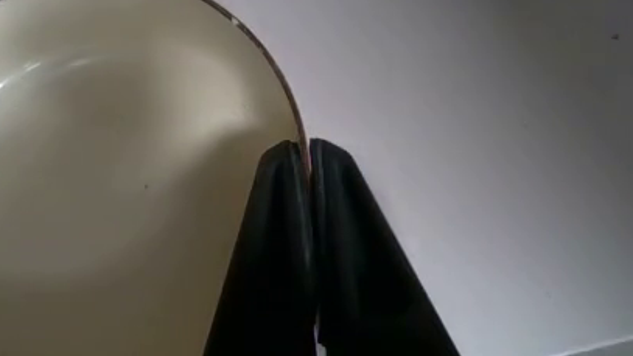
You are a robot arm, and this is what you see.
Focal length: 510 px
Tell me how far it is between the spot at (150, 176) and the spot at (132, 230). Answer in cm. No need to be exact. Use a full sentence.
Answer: The spot at (132, 230) lies at a distance from the spot at (150, 176) of about 2 centimetres.
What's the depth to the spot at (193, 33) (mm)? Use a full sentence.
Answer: The estimated depth of the spot at (193, 33) from the camera is 156 millimetres.
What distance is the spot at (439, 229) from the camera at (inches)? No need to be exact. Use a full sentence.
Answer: The spot at (439, 229) has a depth from the camera of 6 inches.
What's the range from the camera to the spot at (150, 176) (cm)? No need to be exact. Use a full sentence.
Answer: The estimated depth of the spot at (150, 176) from the camera is 16 centimetres.
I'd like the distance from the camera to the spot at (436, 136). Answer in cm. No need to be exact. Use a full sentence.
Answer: The camera sees the spot at (436, 136) at a depth of 16 centimetres.
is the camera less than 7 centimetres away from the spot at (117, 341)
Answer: no
